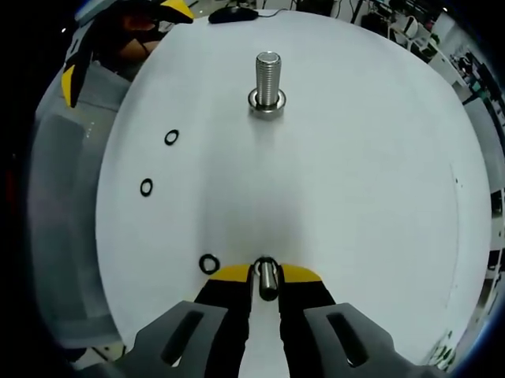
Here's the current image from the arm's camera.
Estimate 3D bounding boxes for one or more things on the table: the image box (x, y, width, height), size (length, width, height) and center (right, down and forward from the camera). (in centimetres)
silver metal bolt: [249, 52, 37, 67], [3.4, 2.8, 6.6], [1.0, -8.3, 12.4] cm

